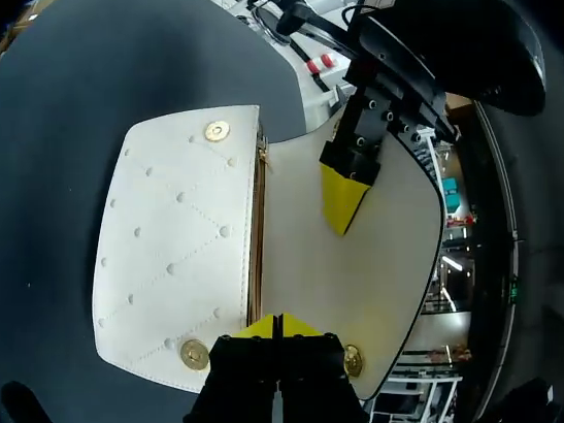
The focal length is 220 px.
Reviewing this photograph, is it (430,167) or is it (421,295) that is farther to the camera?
(430,167)

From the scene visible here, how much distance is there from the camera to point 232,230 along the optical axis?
12.6 cm

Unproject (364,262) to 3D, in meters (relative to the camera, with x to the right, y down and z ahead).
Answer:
(0.045, 0.027, 0.111)

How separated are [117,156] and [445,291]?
18.024 ft

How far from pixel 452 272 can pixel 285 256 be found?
209.41 inches

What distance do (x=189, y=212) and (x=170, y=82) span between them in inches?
9.78

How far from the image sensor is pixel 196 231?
0.415ft

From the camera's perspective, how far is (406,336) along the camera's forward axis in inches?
2.94

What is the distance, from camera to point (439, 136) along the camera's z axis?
13.2 centimetres

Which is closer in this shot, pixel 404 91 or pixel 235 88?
pixel 404 91

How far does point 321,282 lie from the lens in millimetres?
134

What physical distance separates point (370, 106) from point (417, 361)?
3242 mm

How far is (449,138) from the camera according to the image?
0.123 m

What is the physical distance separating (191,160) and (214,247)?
6.5 centimetres

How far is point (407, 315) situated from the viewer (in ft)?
0.253

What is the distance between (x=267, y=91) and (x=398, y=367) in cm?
313.3

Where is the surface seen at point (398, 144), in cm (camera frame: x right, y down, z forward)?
(6.0, -3.5, 9.7)

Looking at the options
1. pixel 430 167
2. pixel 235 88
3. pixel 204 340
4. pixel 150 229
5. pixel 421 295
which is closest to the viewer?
pixel 421 295

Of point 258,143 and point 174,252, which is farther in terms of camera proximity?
point 258,143

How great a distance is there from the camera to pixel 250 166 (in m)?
0.138

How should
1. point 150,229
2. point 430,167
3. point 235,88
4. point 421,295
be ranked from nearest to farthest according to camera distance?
1. point 421,295
2. point 150,229
3. point 235,88
4. point 430,167

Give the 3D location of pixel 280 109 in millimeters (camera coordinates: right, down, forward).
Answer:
(-2, -250, 494)

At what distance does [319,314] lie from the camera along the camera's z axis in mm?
127
